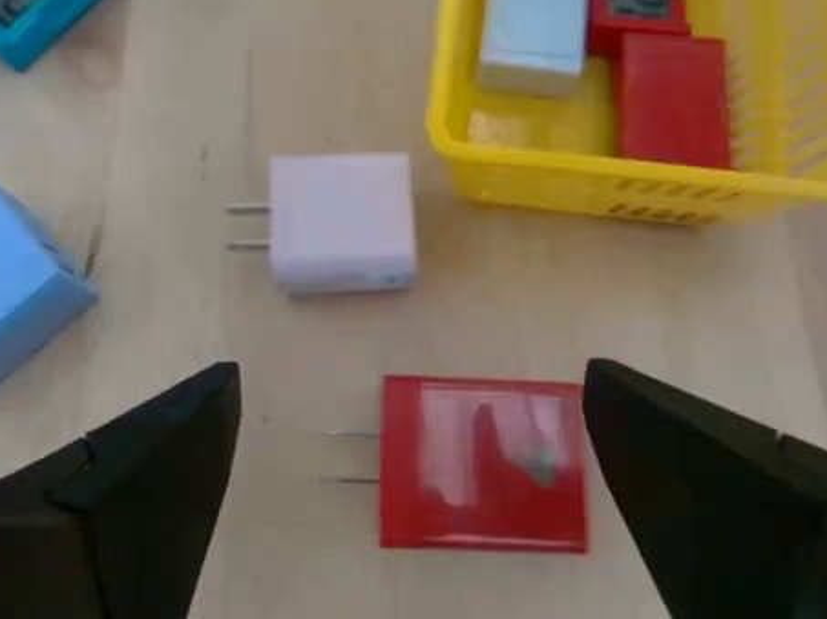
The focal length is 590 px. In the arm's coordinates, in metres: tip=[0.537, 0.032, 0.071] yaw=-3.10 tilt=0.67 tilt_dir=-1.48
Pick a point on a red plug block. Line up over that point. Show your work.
Red plug block: at (484, 462)
Spot straight below the gripper: (410, 414)
Offset right in the picture ≈ 0.019 m
Offset up in the picture ≈ -0.012 m
Picture right, in the arm's axes = (cos(yaw), sin(yaw)) = (cos(-3.10), sin(-3.10)) = (-0.999, -0.042)
Picture up, in the arm's axes = (-sin(yaw), cos(yaw)) = (0.042, -0.999)
Move = offset right × picture right + offset up × picture up = 0.019 × (-0.999, -0.042) + (-0.012) × (0.042, -0.999) = (-0.019, 0.011) m
Goal = tip + move = (0.537, 0.032) + (-0.019, 0.011) = (0.518, 0.043) m
Length of the move = √((-0.019)² + 0.011²) = 0.022 m
Lined up to begin with (within 0.02 m)? 0.022 ≥ 0.02, so no
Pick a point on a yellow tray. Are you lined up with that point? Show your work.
Yellow tray: at (658, 194)
Spot straight below the gripper: (410, 414)
Offset right in the picture ≈ 0.071 m
Offset up in the picture ≈ 0.060 m
Picture right, in the arm's axes = (cos(yaw), sin(yaw)) = (cos(-3.10), sin(-3.10)) = (-0.999, -0.042)
Picture up, in the arm's axes = (-sin(yaw), cos(yaw)) = (0.042, -0.999)
Move = offset right × picture right + offset up × picture up = 0.071 × (-0.999, -0.042) + 0.060 × (0.042, -0.999) = (-0.068, -0.063) m
Goal = tip + move = (0.537, 0.032) + (-0.068, -0.063) = (0.469, -0.031) m
Length of the move = √((-0.068)² + (-0.063)²) = 0.093 m
Lined up (within 0.02 m)? 0.093 ≥ 0.02, so no
